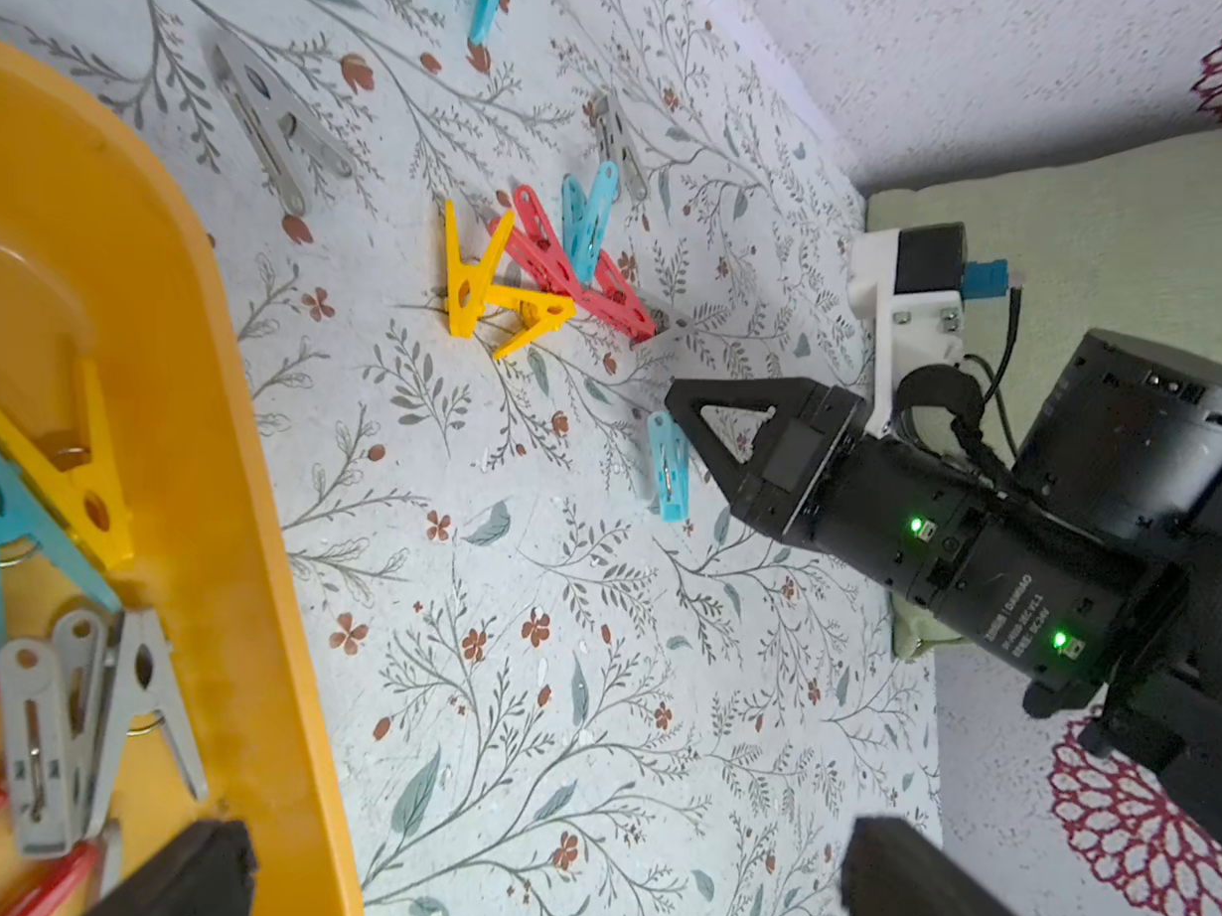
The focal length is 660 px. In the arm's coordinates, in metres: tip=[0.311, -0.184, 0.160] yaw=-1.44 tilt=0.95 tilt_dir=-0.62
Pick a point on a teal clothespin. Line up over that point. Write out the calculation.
Teal clothespin: at (668, 464)
Where the gripper would land: (279, 743)
Error right in the image ≈ 0.234 m
Error up in the image ≈ 0.105 m
Image right, in the arm's axes = (cos(yaw), sin(yaw)) = (cos(-1.44), sin(-1.44)) = (0.130, -0.991)
Image up, in the arm's axes = (-sin(yaw), cos(yaw)) = (0.991, 0.130)
Move = error right × image right + error up × image up = 0.234 × (0.130, -0.991) + 0.105 × (0.991, 0.130) = (0.134, -0.218) m
Target = tip + move = (0.311, -0.184) + (0.134, -0.218) = (0.445, -0.402) m
Distance to move = √(0.134² + (-0.218)²) = 0.256 m
Lined up before the move (within 0.02 m)? 0.256 ≥ 0.02, so no
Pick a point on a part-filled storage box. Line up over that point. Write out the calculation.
Part-filled storage box: at (165, 464)
Where the gripper would land: (279, 743)
Error right in the image ≈ -0.025 m
Error up in the image ≈ 0.069 m
Image right, in the arm's axes = (cos(yaw), sin(yaw)) = (cos(-1.44), sin(-1.44)) = (0.130, -0.991)
Image up, in the arm's axes = (-sin(yaw), cos(yaw)) = (0.991, 0.130)
Move = error right × image right + error up × image up = -0.025 × (0.130, -0.991) + 0.069 × (0.991, 0.130) = (0.065, 0.034) m
Target = tip + move = (0.311, -0.184) + (0.065, 0.034) = (0.376, -0.150) m
Distance to move = √(0.065² + 0.034²) = 0.073 m
Lined up before the move (within 0.02 m)? 0.073 ≥ 0.02, so no
